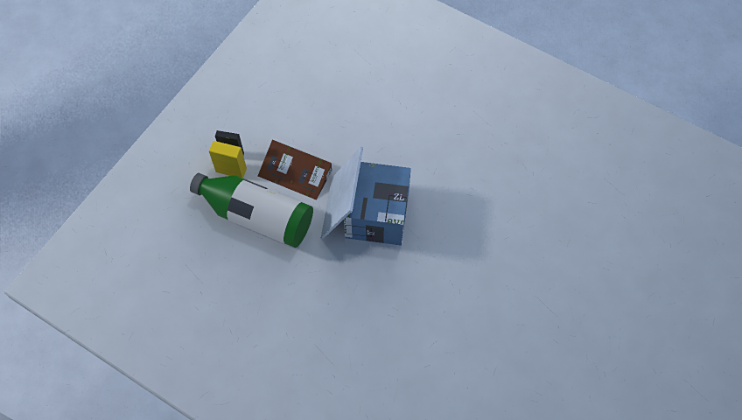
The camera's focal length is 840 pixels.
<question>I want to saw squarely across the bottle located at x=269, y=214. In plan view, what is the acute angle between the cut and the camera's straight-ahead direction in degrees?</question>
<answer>24</answer>
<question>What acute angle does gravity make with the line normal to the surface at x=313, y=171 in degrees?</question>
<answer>24</answer>
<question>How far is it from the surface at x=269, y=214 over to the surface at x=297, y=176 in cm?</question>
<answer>10.7</answer>
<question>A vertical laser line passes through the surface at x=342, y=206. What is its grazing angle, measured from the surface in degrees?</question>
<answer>24</answer>
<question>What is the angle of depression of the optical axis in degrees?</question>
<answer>64</answer>
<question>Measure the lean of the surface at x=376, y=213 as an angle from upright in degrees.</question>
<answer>90</answer>
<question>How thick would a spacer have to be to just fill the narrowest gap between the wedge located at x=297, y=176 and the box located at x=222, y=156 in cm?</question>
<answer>1.9</answer>
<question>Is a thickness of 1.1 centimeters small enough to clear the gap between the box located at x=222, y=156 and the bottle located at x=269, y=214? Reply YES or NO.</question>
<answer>YES</answer>
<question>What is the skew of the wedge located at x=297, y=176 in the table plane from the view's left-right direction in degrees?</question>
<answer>24</answer>
